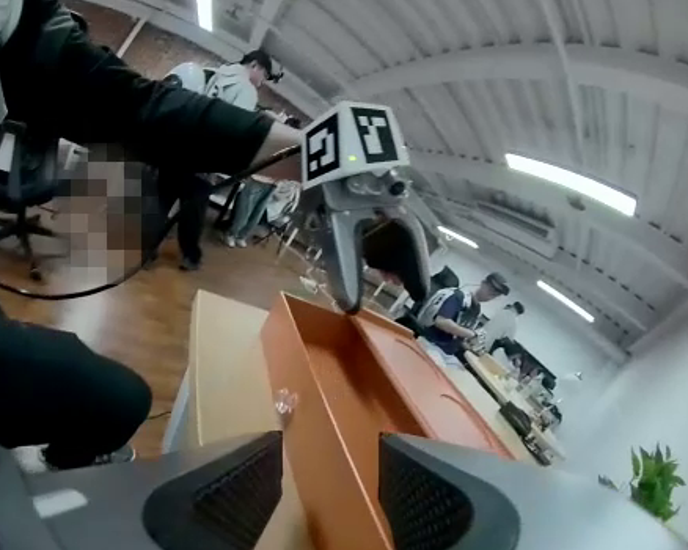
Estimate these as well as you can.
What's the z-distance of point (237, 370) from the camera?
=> 7.1 inches or so.
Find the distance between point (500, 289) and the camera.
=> 68.0 inches, roughly.
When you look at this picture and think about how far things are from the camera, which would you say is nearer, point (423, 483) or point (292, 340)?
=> The closer one is point (423, 483).
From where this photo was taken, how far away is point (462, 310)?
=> It's about 74.2 inches away.
